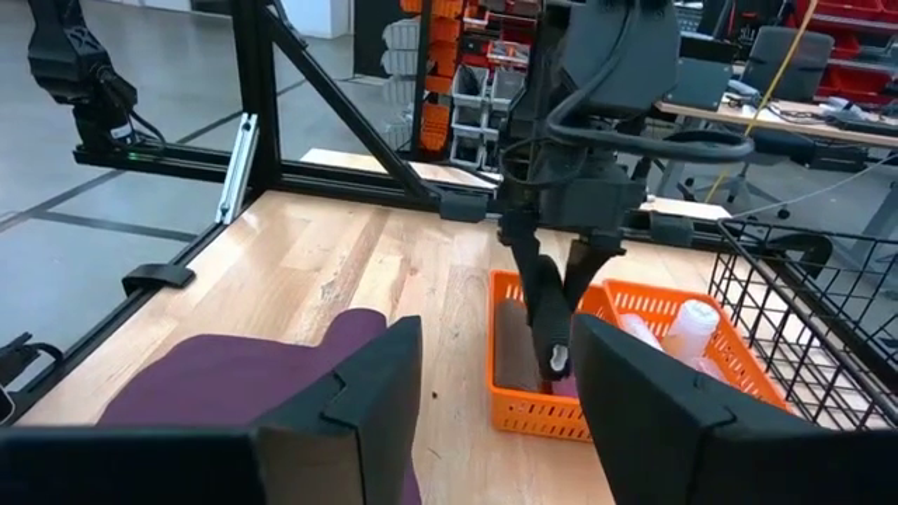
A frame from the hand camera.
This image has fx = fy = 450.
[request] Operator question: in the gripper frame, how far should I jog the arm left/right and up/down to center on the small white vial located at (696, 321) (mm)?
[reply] 208 to the right, 141 down
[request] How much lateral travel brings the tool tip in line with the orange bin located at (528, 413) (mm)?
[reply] 44 to the right
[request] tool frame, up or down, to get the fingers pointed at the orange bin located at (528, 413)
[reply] down
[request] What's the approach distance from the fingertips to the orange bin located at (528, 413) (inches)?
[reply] 6.5
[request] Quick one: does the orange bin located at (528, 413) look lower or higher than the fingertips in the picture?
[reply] Lower.
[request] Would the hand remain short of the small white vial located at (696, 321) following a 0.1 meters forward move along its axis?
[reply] Yes.
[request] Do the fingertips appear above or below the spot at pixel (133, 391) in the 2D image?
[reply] Above.
